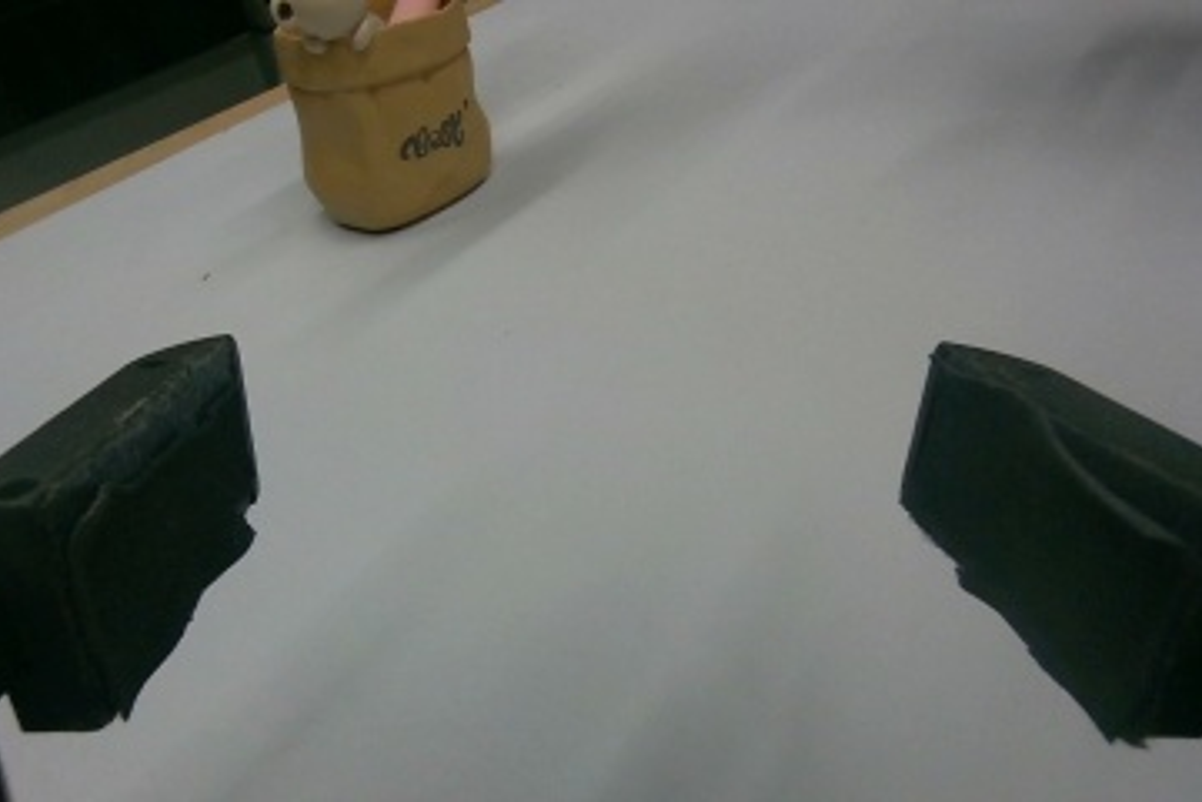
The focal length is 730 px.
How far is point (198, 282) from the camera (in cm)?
30.8
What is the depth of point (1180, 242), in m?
0.235
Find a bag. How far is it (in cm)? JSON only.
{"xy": [395, 148], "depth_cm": 28.9}
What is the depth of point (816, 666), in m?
0.149
